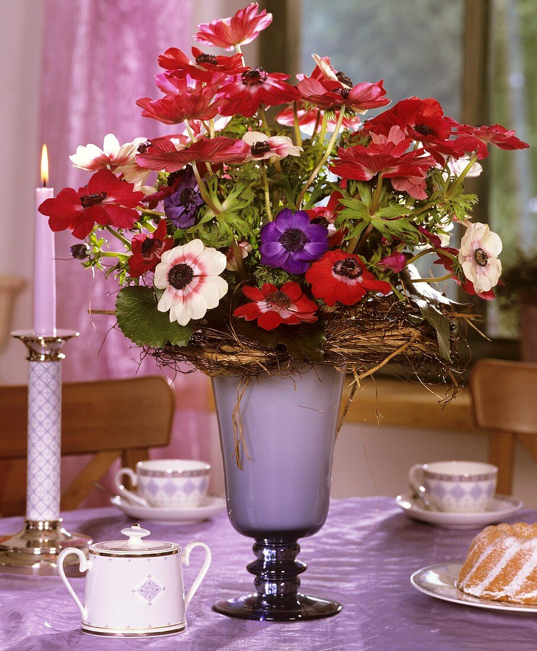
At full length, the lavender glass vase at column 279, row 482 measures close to 0.8ft.
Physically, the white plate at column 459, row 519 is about 0.5ft in length.
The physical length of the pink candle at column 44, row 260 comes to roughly 0.7ft.
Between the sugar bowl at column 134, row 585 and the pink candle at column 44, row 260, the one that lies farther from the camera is the pink candle.
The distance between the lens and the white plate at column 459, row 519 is 6.2ft.
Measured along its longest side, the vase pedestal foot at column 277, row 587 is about 0.4ft.
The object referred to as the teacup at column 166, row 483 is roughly 0.4ft long.
